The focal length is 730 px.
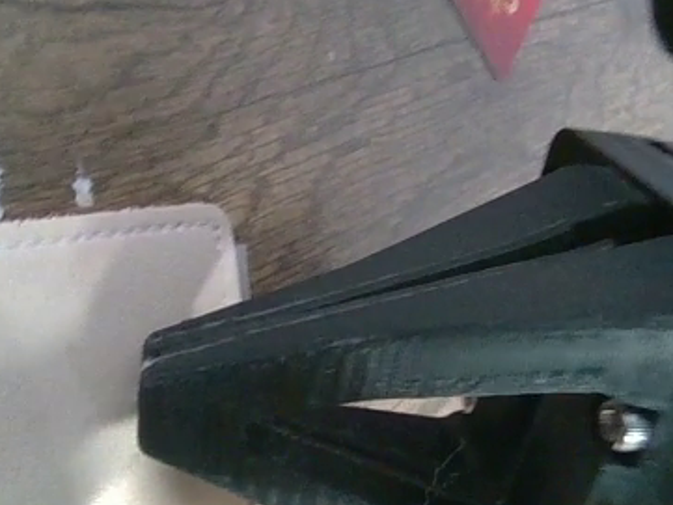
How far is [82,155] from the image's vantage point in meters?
0.12

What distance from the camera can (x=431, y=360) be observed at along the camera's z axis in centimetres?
9.2

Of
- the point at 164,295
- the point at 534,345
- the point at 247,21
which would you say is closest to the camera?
the point at 534,345

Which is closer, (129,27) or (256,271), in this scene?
(129,27)

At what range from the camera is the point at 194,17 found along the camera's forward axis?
0.450ft

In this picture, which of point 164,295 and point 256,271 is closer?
point 164,295

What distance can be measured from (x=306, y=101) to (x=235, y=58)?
0.02m

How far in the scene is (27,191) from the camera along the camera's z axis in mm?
114

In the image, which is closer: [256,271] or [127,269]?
[127,269]

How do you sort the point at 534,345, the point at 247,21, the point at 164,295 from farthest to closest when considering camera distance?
1. the point at 247,21
2. the point at 164,295
3. the point at 534,345

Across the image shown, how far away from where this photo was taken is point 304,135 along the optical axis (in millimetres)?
158

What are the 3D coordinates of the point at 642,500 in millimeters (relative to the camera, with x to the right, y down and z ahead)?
(40, 32, 95)

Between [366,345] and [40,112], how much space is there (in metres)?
0.07

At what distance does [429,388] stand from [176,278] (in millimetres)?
45

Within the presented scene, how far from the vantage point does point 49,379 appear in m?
0.10

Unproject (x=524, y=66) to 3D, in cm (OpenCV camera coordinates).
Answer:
(5.6, -5.5, 22.3)

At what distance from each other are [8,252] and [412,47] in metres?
0.12

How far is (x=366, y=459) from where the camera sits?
0.11m

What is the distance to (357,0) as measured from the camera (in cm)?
16.9

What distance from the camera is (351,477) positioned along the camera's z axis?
0.354 feet

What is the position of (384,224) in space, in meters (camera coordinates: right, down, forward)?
(0.012, -0.007, 0.177)

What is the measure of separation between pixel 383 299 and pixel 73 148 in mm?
59

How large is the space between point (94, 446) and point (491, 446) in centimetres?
6.7
